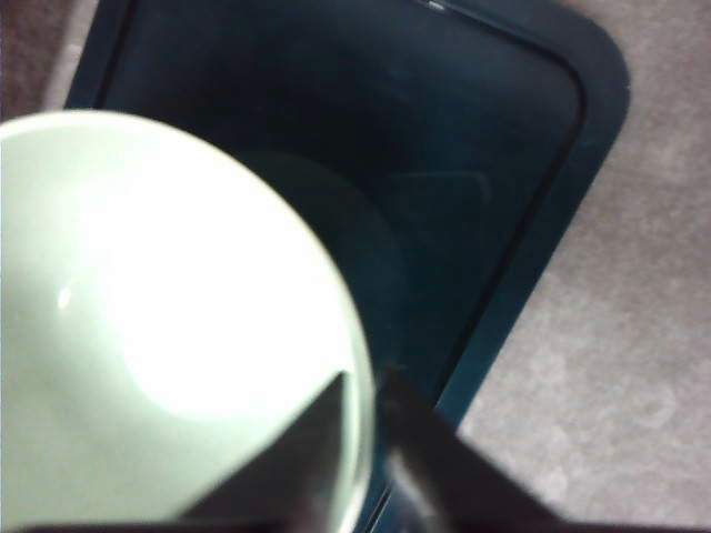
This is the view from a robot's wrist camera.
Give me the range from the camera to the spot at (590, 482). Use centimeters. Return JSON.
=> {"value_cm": 16.3}
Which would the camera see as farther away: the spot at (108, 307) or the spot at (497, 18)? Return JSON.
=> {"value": "spot at (108, 307)"}
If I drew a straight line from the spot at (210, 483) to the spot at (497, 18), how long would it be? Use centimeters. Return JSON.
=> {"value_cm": 16.1}
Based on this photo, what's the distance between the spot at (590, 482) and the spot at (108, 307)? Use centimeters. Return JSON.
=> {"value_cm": 16.7}
